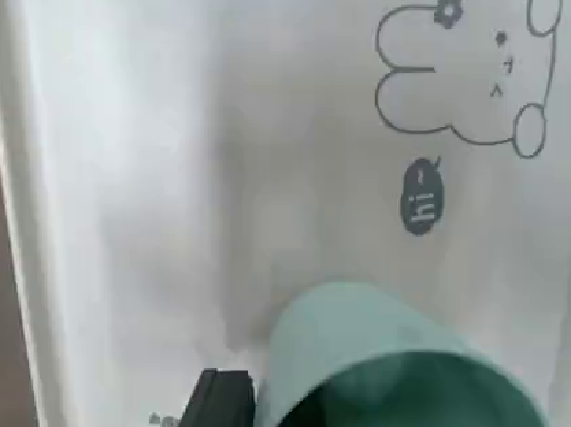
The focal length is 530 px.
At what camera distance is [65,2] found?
169mm

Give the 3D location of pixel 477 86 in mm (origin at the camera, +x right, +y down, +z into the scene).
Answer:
(66, -44, 182)

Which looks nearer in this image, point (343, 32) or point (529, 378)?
point (343, 32)

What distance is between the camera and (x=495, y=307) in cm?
20.3

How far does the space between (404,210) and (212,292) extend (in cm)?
7.6

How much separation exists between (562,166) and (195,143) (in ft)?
0.433

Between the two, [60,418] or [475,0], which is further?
[60,418]

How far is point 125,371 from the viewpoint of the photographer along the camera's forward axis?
0.202m

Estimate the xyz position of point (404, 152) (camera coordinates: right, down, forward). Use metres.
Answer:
(0.042, -0.021, 0.187)

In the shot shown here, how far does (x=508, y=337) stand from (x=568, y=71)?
0.102m

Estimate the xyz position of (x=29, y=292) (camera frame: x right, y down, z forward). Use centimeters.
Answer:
(-9.1, 2.8, 18.9)

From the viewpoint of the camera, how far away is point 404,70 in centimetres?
18.0

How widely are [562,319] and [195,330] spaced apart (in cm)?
14.4

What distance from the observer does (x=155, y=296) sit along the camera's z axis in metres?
0.195

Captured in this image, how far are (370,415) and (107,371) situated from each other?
0.102 m

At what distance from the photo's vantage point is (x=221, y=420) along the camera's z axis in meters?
0.117

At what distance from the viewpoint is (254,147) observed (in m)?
0.183

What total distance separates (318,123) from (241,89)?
0.028m

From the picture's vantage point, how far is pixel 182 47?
0.174 meters

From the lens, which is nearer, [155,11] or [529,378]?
[155,11]

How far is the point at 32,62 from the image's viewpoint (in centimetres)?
17.3
